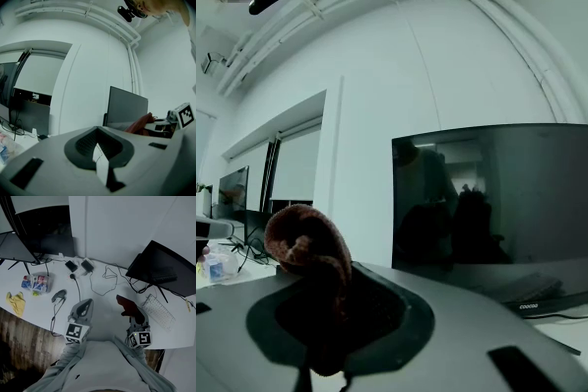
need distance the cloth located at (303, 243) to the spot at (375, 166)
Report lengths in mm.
About 554 millimetres
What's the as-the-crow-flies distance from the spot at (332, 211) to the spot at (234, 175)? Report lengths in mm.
About 569 millimetres
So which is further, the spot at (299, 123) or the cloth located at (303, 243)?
The spot at (299, 123)
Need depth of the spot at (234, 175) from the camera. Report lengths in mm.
About 483 millimetres
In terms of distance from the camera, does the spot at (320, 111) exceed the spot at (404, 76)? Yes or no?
Yes
